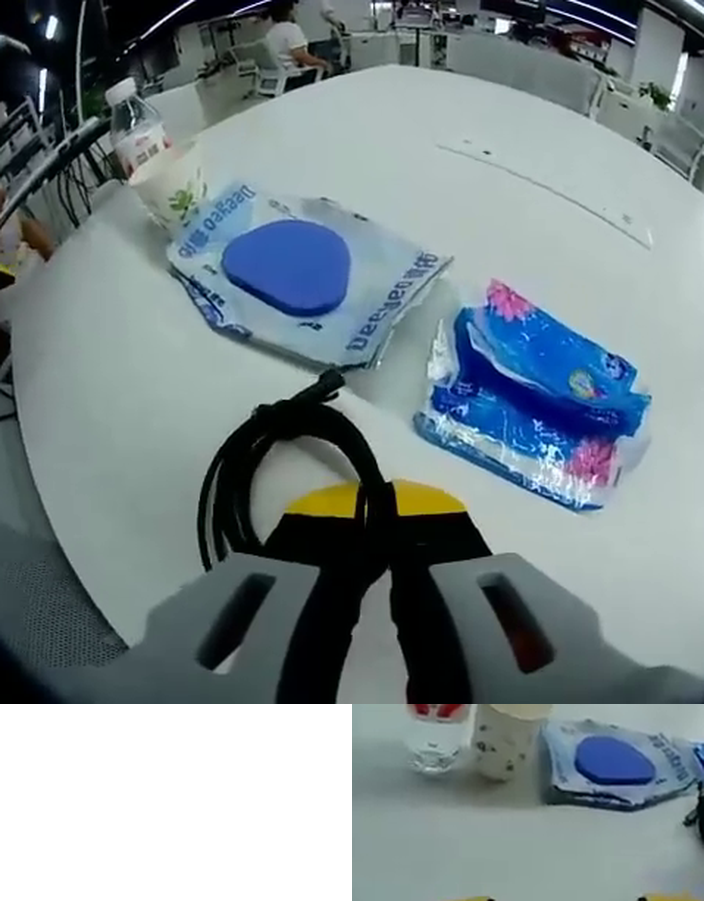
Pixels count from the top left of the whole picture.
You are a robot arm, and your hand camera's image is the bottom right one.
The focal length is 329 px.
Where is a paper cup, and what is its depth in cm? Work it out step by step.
Position in the image: (509, 725)
Opposite edges: (476, 717), (537, 737)
Apparent size = √((537 − 476)² + (737 − 717)²) = 64 px
Real size ≈ 5.2 cm
Distance = focal length × real size / apparent size = 329 × 5.2 / 64 = 26.7 cm
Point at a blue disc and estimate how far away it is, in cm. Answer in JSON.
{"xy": [613, 763], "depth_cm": 36.8}
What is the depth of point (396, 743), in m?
0.28
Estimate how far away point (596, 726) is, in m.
0.41
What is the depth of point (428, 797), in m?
0.25
